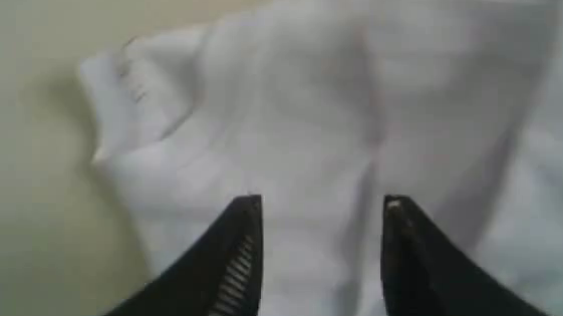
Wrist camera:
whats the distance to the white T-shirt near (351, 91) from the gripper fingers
8.9 cm

